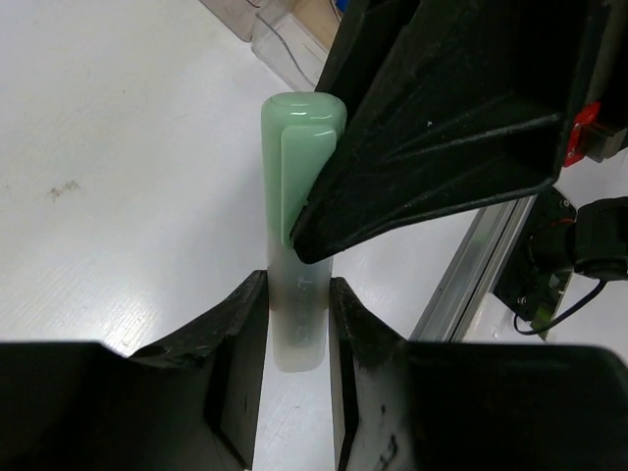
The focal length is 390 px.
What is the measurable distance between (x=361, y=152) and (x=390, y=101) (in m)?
0.014

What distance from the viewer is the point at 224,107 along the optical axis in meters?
0.415

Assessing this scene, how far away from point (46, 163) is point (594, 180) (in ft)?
2.427

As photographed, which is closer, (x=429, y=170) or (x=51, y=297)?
(x=429, y=170)

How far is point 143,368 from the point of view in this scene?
0.140ft

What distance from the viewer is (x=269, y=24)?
44.2 cm

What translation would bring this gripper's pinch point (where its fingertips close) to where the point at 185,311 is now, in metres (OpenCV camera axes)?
(-0.119, 0.054, 0.225)

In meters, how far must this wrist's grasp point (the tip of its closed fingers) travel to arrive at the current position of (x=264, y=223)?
0.271

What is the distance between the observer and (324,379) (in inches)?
16.34

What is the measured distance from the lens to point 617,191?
2.057 feet

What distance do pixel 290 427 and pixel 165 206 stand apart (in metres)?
0.258

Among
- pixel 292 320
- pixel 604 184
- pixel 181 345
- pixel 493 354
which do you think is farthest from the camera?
pixel 604 184

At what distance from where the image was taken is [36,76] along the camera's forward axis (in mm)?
354

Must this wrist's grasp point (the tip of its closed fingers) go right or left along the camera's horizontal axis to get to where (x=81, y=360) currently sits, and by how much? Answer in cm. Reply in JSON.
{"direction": "left", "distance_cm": 1.6}

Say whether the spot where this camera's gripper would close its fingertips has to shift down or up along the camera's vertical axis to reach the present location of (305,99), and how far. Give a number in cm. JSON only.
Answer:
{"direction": "up", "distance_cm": 5.6}

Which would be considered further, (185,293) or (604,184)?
(604,184)

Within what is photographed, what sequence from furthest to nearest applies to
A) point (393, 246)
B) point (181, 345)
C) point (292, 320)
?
point (393, 246)
point (292, 320)
point (181, 345)

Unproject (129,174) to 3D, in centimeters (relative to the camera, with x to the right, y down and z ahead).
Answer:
(-18.0, -6.3, 37.2)

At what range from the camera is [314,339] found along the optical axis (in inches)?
6.23

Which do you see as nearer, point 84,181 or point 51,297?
point 51,297

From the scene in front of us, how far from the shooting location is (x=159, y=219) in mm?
377

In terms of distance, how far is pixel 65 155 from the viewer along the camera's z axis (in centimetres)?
35.4

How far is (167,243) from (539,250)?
46.8cm

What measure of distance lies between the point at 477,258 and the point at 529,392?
52.0cm

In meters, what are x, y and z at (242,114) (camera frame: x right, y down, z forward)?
(-0.078, -0.137, 0.421)

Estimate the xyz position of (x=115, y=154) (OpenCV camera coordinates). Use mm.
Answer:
(-192, -82, 370)

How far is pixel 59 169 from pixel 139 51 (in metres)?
0.145
